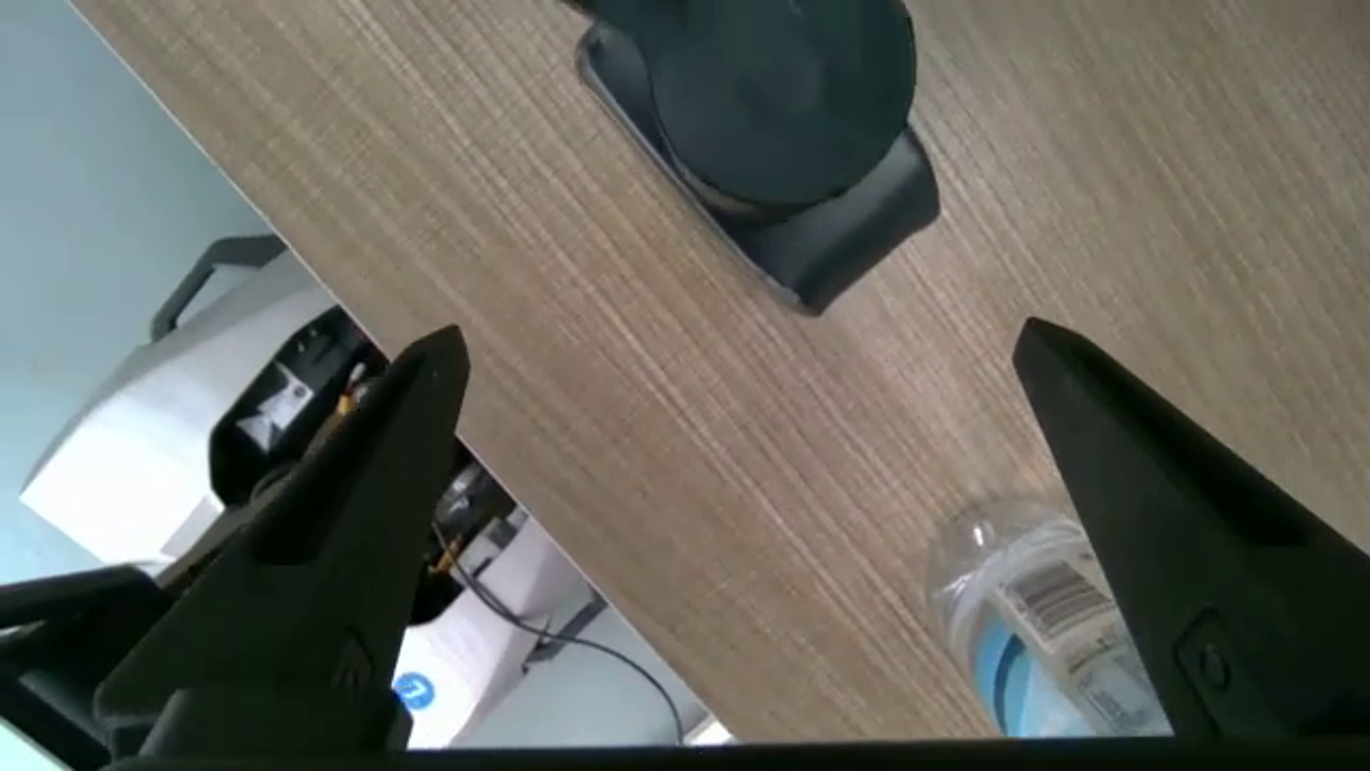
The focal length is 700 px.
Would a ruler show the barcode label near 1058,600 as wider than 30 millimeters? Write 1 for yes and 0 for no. 0
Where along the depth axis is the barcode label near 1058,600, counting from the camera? around 17.2 centimeters
